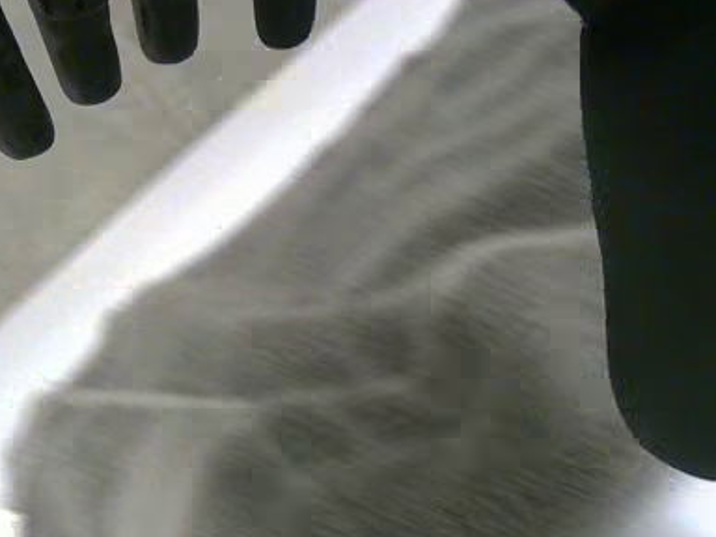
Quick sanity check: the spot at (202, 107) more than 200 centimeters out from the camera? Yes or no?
no
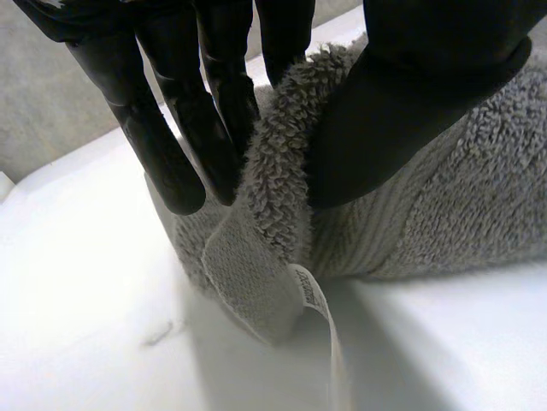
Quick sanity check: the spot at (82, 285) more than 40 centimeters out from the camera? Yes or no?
no
